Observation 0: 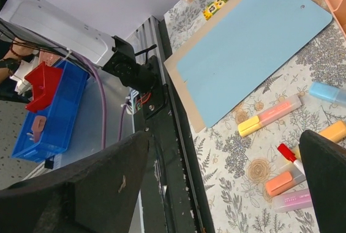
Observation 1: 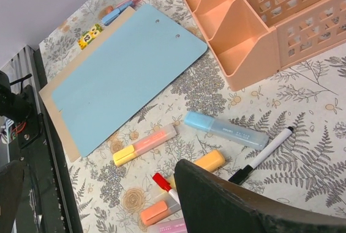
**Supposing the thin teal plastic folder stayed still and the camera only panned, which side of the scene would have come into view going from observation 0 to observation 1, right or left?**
Right.

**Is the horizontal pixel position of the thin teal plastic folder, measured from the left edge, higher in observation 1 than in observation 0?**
No.

